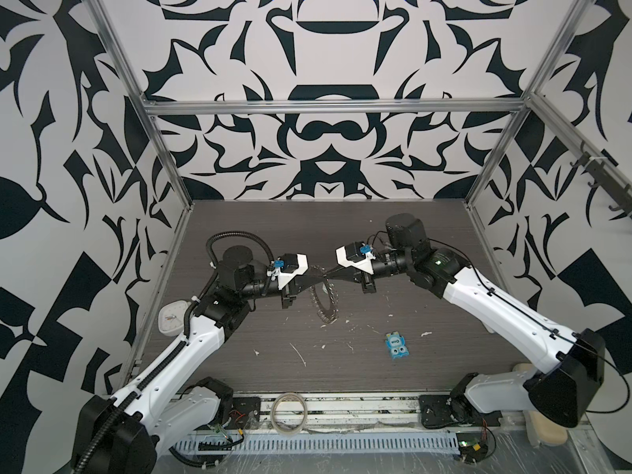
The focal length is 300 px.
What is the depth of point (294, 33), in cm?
80.5
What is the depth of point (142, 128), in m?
0.976
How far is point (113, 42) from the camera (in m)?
0.796
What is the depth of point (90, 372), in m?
0.736
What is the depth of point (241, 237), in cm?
51.6
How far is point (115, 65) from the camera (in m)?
0.833
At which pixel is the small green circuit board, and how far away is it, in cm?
(470, 445), 72.1 cm
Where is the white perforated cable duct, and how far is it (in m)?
(252, 442), 0.717 m
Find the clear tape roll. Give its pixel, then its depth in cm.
(285, 432), 71.3 cm
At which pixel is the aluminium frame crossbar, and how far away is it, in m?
(148, 106), 0.928 m
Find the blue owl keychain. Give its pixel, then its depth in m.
(396, 343), 0.850 m
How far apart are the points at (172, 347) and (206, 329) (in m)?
0.058
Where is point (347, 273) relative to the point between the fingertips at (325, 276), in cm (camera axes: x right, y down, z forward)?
4.5, -1.2, -4.1
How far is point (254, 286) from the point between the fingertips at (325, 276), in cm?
15.5
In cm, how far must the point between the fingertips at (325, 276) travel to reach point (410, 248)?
19.6
